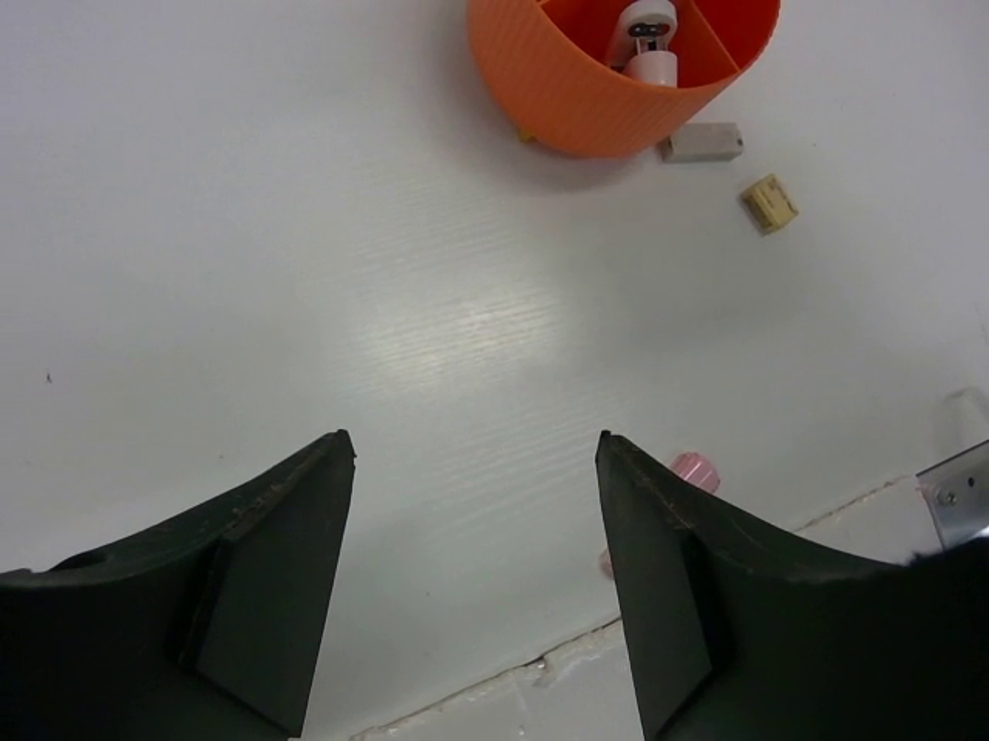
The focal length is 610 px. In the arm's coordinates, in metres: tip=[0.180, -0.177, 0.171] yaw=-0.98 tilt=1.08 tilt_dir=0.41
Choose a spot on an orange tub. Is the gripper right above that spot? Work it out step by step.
Orange tub: pixel (541, 50)
Spot straight below the gripper: (384, 465)
Offset right in the picture ≈ 0.056 m
Offset up in the picture ≈ 0.185 m
Picture right, in the arm's axes = (cos(yaw), sin(yaw)) = (cos(-0.98), sin(-0.98)) = (0.557, -0.830)
Picture up, in the arm's axes = (-sin(yaw), cos(yaw)) = (0.830, 0.557)
Move = offset right × picture right + offset up × picture up = 0.056 × (0.557, -0.830) + 0.185 × (0.830, 0.557) = (0.185, 0.057) m
New position = tip + move = (0.180, -0.177) + (0.185, 0.057) = (0.365, -0.120) m
Length of the move = √(0.185² + 0.057²) = 0.194 m
Lined up (within 0.02 m)? 0.194 ≥ 0.02, so no
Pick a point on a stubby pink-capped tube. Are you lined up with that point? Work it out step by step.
Stubby pink-capped tube: pixel (691, 466)
Spot straight below the gripper: (384, 465)
Offset right in the picture ≈ 0.175 m
Offset up in the picture ≈ -0.002 m
Picture right, in the arm's axes = (cos(yaw), sin(yaw)) = (cos(-0.98), sin(-0.98)) = (0.557, -0.830)
Picture up, in the arm's axes = (-sin(yaw), cos(yaw)) = (0.830, 0.557)
Move = offset right × picture right + offset up × picture up = 0.175 × (0.557, -0.830) + (-0.002) × (0.830, 0.557) = (0.096, -0.146) m
New position = tip + move = (0.180, -0.177) + (0.096, -0.146) = (0.276, -0.323) m
Length of the move = √(0.096² + (-0.146)²) = 0.175 m
Lined up (within 0.02 m)? 0.175 ≥ 0.02, so no
